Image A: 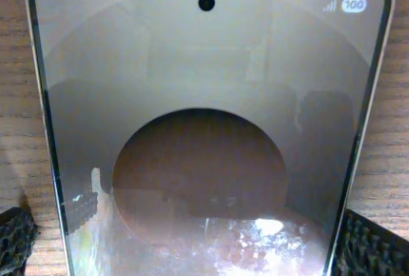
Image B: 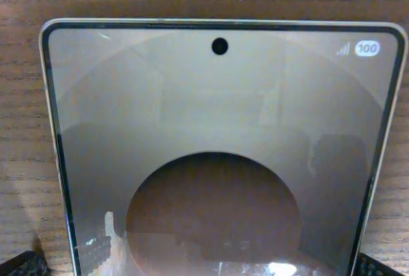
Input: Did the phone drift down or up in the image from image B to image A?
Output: up
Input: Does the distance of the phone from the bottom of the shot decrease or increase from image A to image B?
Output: decrease
